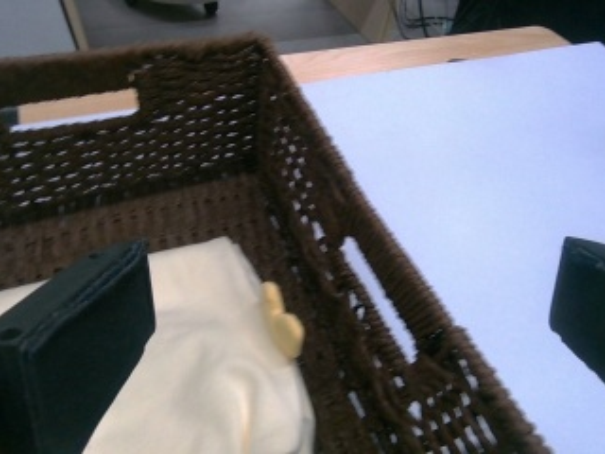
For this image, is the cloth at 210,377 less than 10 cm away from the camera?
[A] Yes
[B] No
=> B
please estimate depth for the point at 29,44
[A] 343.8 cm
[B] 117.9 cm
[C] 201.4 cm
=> B
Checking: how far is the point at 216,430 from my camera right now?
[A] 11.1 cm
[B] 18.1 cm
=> B
